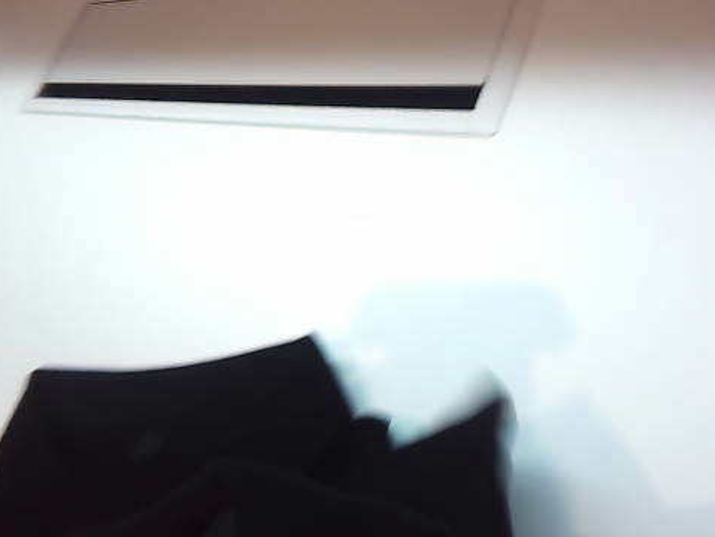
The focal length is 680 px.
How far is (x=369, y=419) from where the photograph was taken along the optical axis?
0.288 m

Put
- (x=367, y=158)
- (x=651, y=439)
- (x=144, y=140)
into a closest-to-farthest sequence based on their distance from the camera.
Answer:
(x=651, y=439), (x=367, y=158), (x=144, y=140)

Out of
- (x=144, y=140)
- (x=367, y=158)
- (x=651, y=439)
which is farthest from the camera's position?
(x=144, y=140)

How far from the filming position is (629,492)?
24.0 cm

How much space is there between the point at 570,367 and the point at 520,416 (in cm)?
2.7

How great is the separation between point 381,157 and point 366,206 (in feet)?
0.097

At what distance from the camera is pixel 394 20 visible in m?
0.395

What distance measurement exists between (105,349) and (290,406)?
142mm

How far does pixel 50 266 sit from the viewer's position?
0.438 m

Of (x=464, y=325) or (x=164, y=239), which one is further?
(x=164, y=239)

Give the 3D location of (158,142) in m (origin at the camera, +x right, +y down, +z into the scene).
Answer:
(-0.132, -0.084, 0.446)

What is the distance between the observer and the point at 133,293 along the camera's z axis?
0.393m

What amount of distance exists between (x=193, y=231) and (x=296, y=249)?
0.251 ft

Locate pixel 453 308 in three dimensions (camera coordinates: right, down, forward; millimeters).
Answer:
(42, 17, 300)

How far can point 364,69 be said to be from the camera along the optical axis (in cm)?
39.0

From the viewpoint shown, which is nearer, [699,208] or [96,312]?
[699,208]

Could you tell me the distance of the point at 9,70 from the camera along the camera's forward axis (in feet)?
1.910

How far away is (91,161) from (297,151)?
0.569 ft

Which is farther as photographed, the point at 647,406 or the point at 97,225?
the point at 97,225

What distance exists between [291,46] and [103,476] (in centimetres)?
27.3

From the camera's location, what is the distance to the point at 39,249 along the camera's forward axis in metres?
0.451

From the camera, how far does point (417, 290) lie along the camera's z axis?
0.311 metres

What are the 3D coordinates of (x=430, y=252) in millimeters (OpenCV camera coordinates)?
(34, -7, 317)
